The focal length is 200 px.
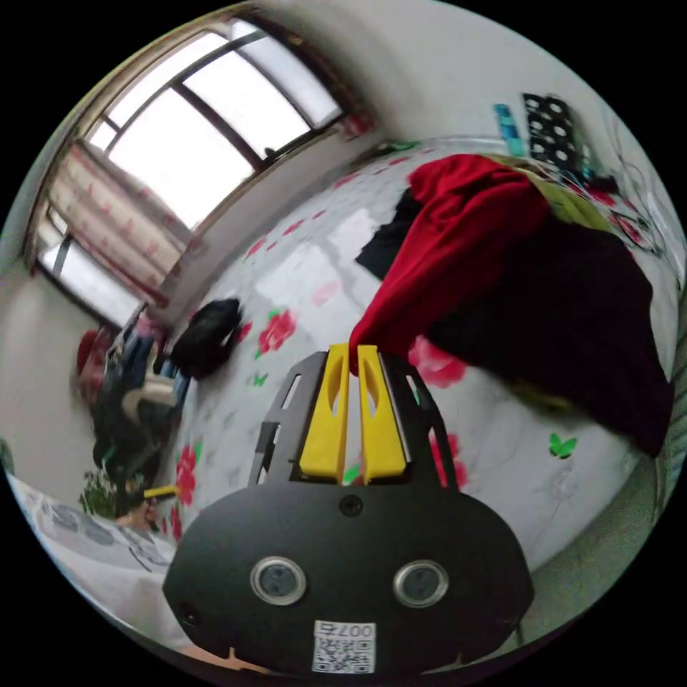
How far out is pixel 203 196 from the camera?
109.6 cm

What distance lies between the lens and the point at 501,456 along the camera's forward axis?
0.159 meters

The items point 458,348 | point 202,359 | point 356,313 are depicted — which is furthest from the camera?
point 202,359

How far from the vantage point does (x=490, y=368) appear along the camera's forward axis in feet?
0.676

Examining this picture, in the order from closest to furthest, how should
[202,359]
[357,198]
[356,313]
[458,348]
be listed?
[458,348]
[356,313]
[202,359]
[357,198]

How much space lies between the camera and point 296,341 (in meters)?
0.417

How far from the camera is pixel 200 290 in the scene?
4.544ft

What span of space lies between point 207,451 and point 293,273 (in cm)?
57.0

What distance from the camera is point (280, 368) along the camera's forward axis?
401mm

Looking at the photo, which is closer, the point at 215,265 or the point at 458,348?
the point at 458,348

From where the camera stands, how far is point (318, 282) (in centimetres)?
49.1

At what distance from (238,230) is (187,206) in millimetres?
581

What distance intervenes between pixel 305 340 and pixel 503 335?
340 millimetres

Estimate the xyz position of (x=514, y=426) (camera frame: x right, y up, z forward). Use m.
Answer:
(0.186, -0.082, 0.165)

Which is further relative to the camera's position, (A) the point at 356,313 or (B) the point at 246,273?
(B) the point at 246,273

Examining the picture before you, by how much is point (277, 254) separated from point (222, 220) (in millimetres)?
900

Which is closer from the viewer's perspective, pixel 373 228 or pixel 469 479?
pixel 469 479

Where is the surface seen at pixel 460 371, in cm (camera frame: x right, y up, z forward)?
(14.6, -2.3, 22.8)

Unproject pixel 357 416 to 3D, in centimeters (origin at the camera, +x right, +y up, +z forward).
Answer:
(1.8, -8.7, 26.9)

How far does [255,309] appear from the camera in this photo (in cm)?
61.9

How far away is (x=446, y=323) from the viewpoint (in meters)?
0.248

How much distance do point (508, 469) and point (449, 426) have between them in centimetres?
8.6

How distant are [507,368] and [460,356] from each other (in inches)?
2.52
